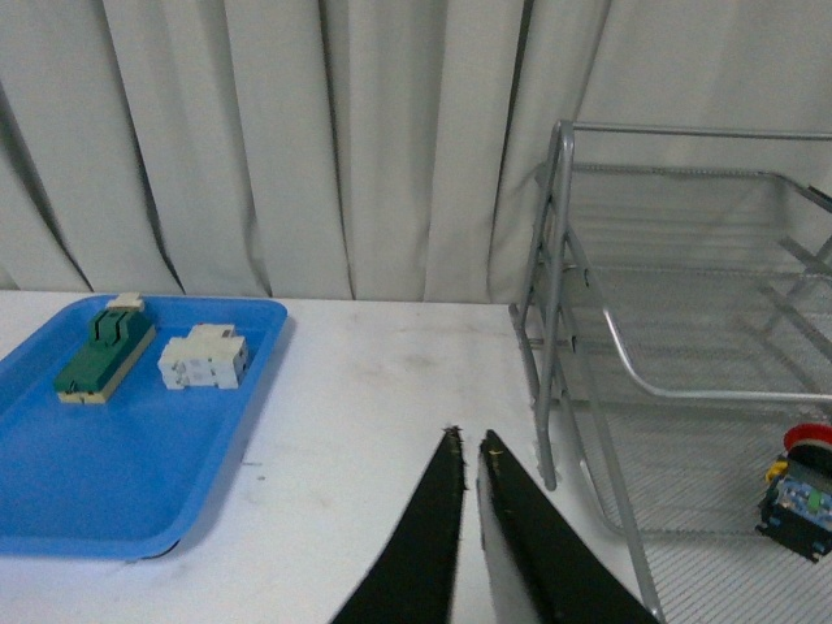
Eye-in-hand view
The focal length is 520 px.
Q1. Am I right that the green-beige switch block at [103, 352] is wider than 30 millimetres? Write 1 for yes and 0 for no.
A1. 1

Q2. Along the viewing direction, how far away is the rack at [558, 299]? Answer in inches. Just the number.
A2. 17.1

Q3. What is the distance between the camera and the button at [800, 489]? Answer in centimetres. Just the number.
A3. 28.6

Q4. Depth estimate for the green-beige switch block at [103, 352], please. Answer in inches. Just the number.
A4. 20.9

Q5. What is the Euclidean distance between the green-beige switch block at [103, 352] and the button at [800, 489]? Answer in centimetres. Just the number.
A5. 59.2

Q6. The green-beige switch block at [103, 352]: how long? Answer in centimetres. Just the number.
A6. 12.8

